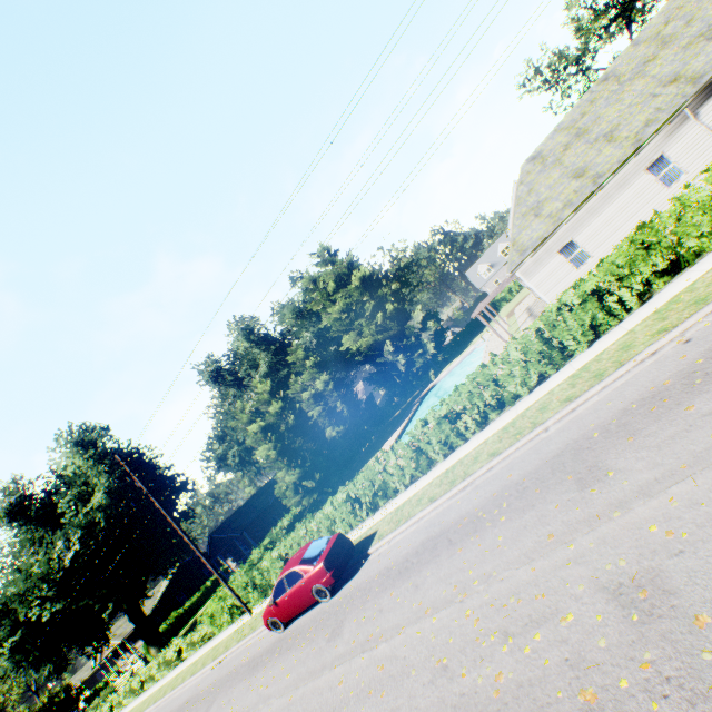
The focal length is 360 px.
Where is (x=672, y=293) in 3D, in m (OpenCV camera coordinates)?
(8.80, -1.75, 9.90)

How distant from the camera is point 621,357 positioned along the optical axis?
30.2 ft

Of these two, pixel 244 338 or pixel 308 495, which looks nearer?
pixel 308 495

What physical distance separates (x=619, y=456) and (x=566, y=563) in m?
2.27

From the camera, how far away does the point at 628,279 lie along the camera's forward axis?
1098 cm

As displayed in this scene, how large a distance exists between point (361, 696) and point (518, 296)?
46.3 m

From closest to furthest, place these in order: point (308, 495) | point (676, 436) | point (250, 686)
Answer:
1. point (676, 436)
2. point (250, 686)
3. point (308, 495)

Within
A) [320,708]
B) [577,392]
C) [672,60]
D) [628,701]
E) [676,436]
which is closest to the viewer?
[628,701]

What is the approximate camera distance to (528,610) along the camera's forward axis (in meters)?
5.29

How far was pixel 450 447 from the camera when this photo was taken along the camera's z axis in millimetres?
15469

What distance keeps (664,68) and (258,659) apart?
1262 inches

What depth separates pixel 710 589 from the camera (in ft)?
12.1

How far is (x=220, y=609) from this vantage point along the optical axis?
72.2 ft

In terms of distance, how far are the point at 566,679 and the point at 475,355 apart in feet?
124

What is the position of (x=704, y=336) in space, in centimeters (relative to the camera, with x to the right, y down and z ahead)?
(716, -40, 730)

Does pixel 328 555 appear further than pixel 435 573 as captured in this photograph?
Yes

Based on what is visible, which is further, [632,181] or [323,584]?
[632,181]

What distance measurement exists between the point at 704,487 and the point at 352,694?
7202mm

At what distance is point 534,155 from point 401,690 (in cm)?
2709

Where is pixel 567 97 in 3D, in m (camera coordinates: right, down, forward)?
(29.26, -35.72, 49.16)

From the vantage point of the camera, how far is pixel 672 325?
845 centimetres

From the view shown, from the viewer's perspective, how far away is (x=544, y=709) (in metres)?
4.04

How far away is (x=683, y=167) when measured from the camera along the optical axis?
16734mm
